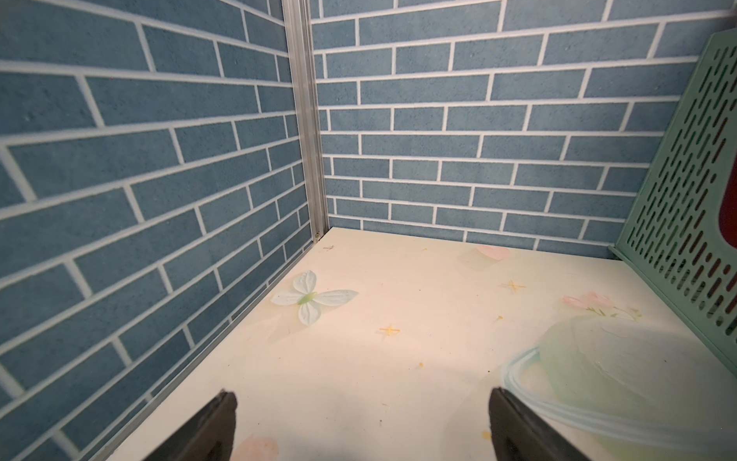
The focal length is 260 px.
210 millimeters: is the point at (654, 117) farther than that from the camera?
Yes.
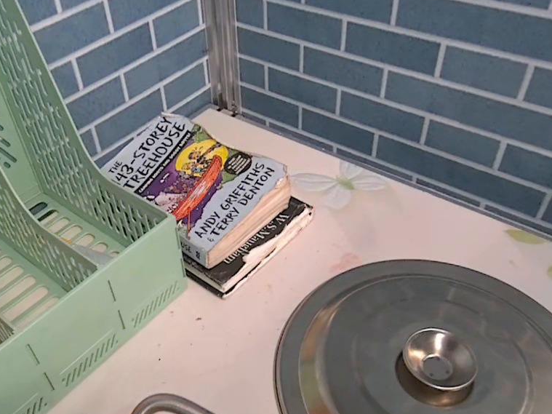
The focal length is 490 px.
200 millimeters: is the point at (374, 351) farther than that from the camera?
Yes.
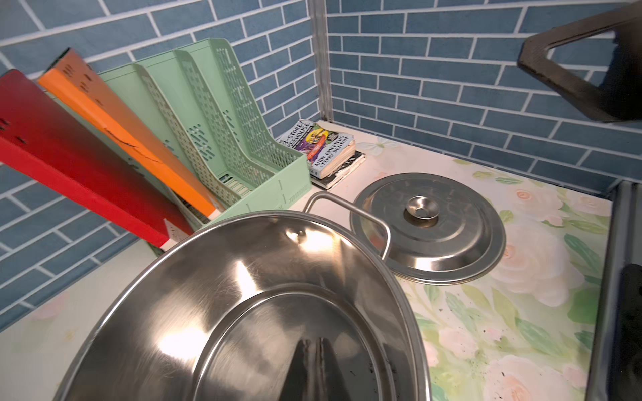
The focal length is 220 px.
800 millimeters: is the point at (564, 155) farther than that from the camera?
No.
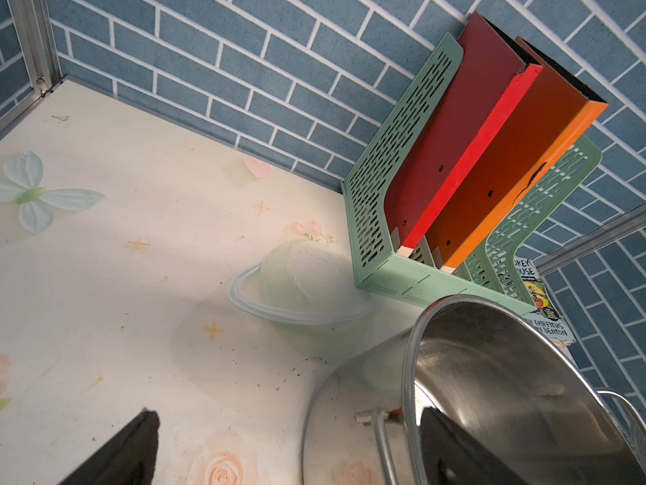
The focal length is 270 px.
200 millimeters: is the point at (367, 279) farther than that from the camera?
Yes.
